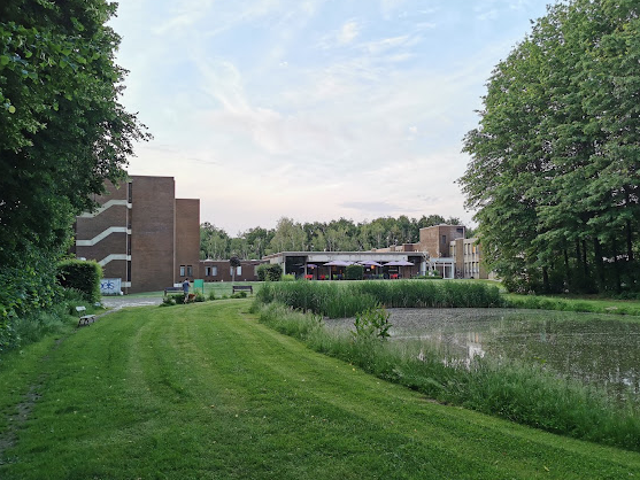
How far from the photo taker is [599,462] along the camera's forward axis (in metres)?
4.21

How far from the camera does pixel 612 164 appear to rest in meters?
23.1

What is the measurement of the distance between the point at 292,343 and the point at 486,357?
4591 millimetres

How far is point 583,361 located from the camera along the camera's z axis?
10.2 meters

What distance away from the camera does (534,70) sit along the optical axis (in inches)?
1141

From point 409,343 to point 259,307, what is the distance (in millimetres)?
9856

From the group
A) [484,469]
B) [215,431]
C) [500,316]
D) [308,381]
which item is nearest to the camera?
[484,469]

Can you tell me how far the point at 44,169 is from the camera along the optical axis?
781 cm

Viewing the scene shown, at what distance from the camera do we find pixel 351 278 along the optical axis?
184 ft

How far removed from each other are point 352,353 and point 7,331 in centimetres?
634

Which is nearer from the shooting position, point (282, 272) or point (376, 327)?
point (376, 327)

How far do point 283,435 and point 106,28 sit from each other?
976 cm

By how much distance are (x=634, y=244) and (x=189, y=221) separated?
126 ft

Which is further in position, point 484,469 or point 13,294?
point 13,294

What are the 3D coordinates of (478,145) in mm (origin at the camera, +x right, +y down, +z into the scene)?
(10777, -6424, 31972)

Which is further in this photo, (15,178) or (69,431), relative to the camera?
(15,178)

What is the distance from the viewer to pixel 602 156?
2443 cm

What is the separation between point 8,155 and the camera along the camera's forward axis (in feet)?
24.5

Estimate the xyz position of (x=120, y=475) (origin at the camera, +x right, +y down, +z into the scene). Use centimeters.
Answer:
(-168, 199, 400)

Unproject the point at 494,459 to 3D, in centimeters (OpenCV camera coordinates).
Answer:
(158, 200, 424)

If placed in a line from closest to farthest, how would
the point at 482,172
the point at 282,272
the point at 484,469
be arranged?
the point at 484,469 → the point at 482,172 → the point at 282,272

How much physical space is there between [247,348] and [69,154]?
16.5 feet

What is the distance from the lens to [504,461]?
422cm
